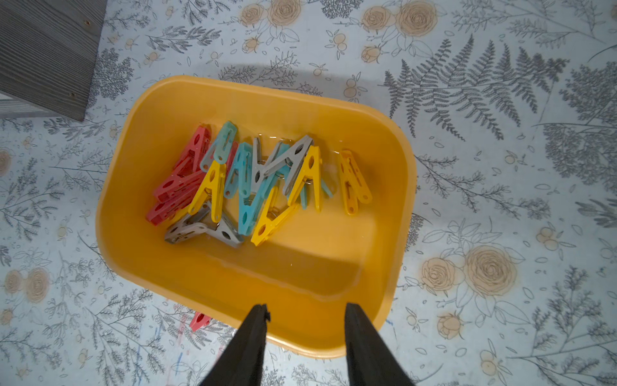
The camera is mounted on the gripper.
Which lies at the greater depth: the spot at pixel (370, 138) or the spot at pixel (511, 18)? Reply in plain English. The spot at pixel (511, 18), by depth.
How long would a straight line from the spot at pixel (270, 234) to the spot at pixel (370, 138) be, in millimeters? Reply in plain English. Best guess: 125 millimetres.
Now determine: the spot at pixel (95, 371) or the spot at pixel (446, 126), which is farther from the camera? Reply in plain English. That would be the spot at pixel (95, 371).
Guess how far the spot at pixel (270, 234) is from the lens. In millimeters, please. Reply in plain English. It's 214 millimetres away.
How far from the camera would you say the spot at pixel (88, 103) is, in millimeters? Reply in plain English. Looks like 294 millimetres.
